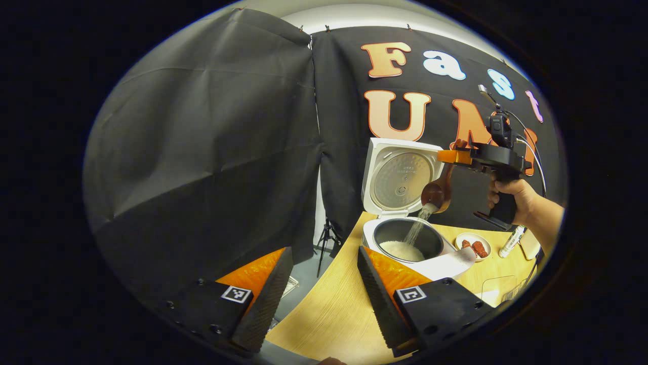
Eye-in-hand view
- Next, the distance between the surface at (311, 210) and the surface at (233, 264). Use cm. Return JSON.
- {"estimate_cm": 64.5}
- I'm wondering how far the surface at (383, 245) is from the surface at (423, 251). Use cm. Return JSON.
- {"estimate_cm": 13.4}
- Does the surface at (383, 245) lie farther from the camera than the surface at (376, 119)? Return JSON.
- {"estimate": false}
- The surface at (233, 264) vs the surface at (423, 251): is the first one nearer the camera? Return JSON.
- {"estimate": false}
- i need the depth for the surface at (347, 145)
Use cm. Return JSON.
- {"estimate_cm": 89.1}
- Is the surface at (311, 210) farther from the camera than the surface at (449, 231), or is it the other way around? Return JSON.
- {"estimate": "surface at (311, 210)"}
